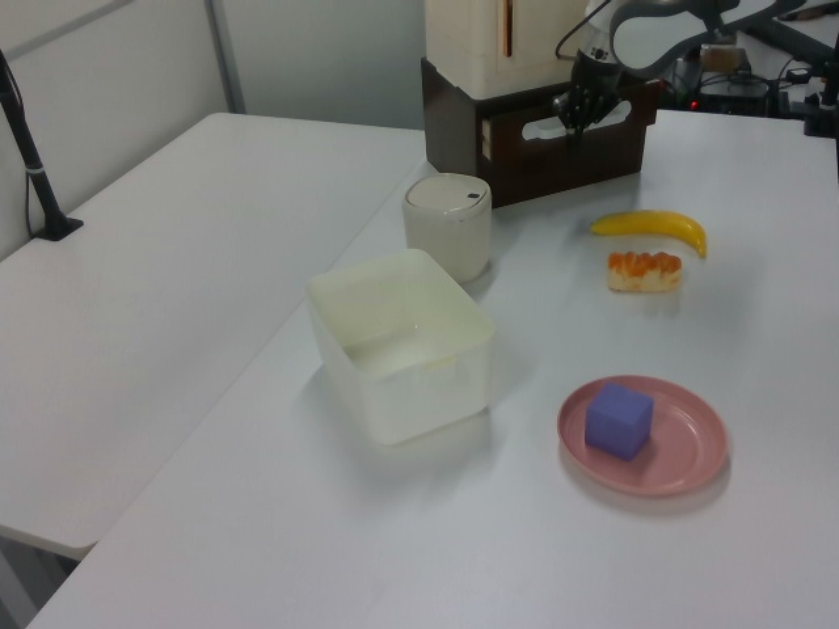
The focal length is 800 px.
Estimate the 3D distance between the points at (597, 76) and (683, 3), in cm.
24.0
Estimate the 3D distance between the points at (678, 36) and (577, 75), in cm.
24.8
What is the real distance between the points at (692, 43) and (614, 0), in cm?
16.4
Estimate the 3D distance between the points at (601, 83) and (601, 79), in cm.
0.7
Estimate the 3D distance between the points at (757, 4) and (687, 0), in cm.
8.3
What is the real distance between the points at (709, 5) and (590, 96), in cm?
31.0
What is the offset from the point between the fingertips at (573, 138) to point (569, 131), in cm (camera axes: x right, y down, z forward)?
-1.0, -0.7, -1.7
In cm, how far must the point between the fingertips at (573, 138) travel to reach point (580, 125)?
4.1
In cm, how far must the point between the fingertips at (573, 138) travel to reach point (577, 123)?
4.6
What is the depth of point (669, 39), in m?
1.014
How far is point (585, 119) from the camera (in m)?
1.320
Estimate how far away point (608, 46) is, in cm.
116.9
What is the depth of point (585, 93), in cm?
126.8
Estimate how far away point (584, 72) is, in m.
1.227
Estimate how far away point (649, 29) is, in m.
1.019
